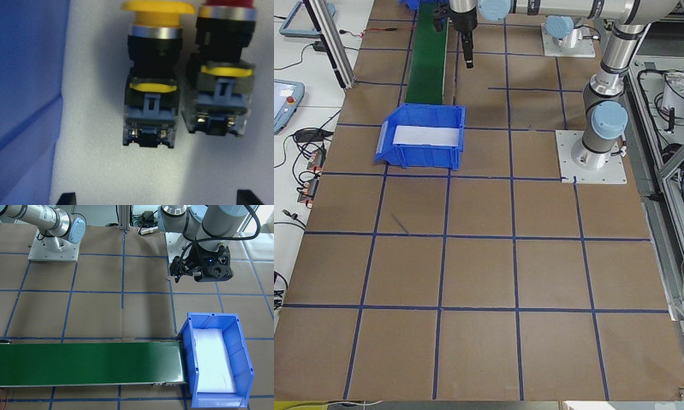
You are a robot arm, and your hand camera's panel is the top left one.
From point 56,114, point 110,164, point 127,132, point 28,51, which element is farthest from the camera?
point 110,164

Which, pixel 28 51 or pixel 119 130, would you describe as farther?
pixel 119 130

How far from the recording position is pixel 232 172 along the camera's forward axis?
205 mm

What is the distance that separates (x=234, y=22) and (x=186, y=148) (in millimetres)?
102

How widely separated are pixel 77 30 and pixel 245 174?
0.166 meters

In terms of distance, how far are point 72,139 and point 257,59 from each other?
146 mm

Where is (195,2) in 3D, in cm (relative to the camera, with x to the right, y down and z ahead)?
(3.8, -6.4, 16.7)

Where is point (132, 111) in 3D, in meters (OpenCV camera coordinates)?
(-0.003, 0.005, 0.151)

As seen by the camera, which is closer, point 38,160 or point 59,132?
point 38,160

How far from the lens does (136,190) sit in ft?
0.706

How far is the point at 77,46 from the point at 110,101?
0.046m

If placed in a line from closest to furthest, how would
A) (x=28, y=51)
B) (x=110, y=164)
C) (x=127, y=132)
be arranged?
(x=28, y=51) < (x=127, y=132) < (x=110, y=164)

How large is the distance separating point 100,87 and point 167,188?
9.9cm

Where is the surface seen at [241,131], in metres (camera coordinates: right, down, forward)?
(0.062, 0.017, 0.155)

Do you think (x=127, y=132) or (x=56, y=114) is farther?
(x=56, y=114)

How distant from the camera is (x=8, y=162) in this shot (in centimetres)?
12.7

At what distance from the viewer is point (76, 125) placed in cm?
20.0

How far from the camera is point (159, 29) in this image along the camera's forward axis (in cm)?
13.6

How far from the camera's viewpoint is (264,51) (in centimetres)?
17.4

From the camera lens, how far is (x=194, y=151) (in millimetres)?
201

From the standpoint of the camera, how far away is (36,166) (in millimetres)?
172

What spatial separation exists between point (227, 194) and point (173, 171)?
0.048 m

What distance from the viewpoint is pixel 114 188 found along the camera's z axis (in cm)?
21.6
